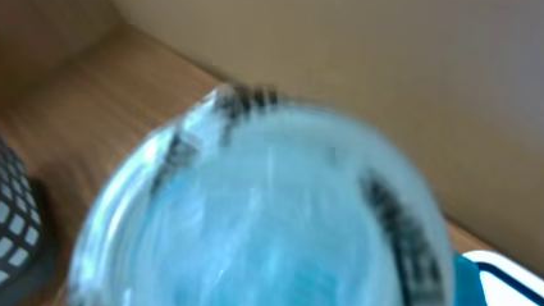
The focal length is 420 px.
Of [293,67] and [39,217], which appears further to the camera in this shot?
[39,217]

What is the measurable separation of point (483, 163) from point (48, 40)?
757 millimetres

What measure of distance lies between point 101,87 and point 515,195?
62.5 cm

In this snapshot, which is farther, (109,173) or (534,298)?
(109,173)

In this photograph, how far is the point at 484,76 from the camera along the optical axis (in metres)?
0.237

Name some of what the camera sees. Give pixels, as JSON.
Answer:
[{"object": "container", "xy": [263, 250]}]

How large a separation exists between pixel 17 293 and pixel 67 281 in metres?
0.049

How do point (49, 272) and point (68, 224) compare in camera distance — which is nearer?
point (49, 272)

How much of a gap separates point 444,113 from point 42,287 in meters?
0.447

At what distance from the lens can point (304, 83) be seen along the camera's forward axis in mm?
423

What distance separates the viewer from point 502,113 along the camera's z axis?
24.4 centimetres

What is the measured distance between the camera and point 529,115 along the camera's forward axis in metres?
0.229

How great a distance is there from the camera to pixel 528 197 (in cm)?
27.3

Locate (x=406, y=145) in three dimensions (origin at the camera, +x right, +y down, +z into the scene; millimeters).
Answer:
(114, -6, 348)

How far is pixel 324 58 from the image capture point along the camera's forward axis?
36.3 cm

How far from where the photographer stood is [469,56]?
0.237 metres

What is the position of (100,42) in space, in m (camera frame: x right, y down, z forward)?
(-0.320, -0.206, 0.800)

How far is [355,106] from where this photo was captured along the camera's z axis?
1.233ft
